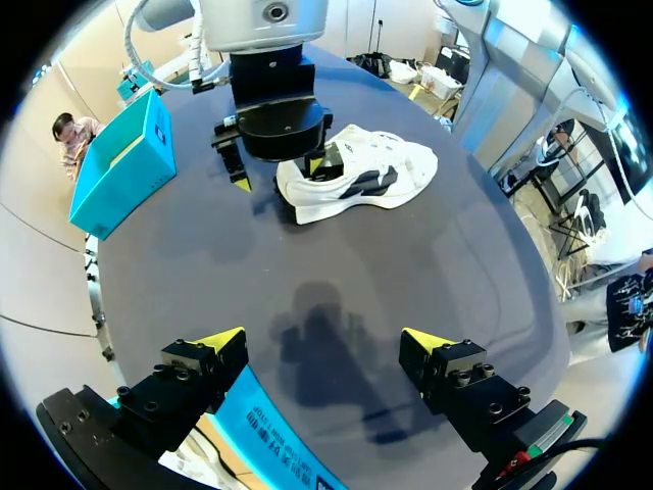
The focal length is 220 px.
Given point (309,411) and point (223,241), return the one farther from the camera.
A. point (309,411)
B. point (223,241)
B
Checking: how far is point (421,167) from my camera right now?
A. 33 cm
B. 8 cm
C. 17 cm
A
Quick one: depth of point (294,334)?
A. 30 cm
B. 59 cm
A
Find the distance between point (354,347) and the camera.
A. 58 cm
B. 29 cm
B
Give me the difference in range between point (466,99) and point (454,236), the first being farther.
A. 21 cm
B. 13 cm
A
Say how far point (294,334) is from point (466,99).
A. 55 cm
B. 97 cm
B
